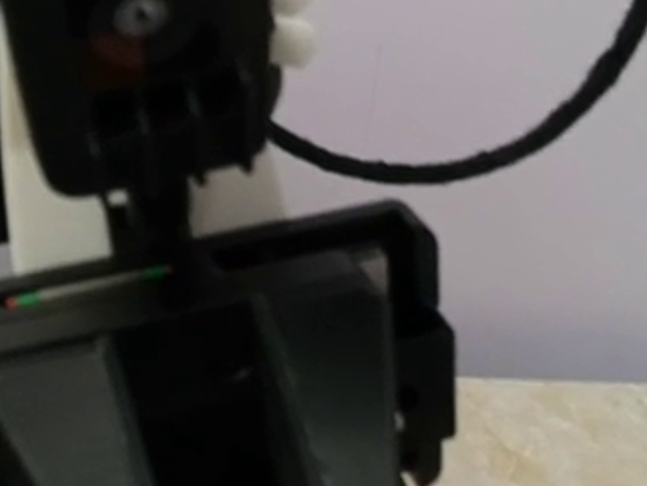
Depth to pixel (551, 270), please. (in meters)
Its depth is about 0.775 m.

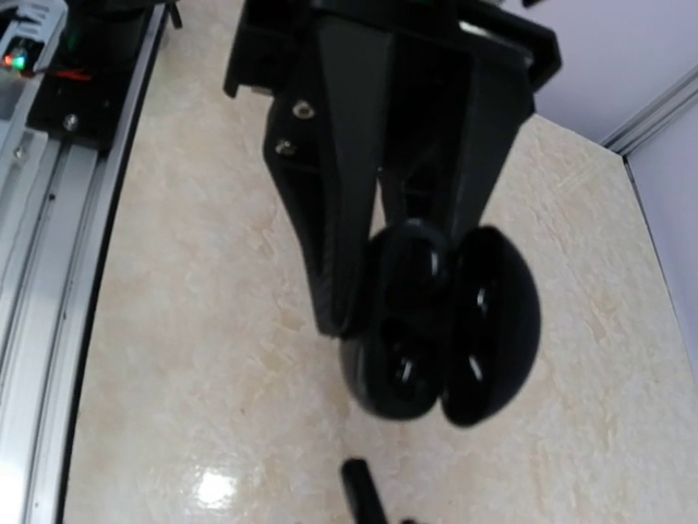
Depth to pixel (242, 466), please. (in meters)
Its depth is about 0.350 m.

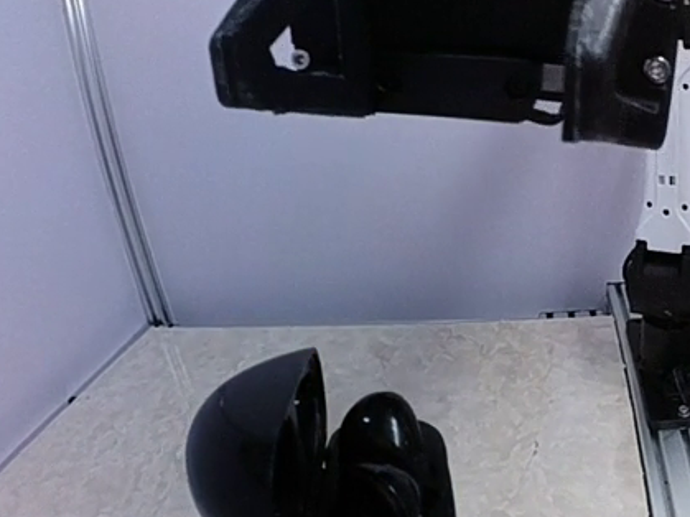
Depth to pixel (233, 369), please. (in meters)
Its depth is about 0.748 m.

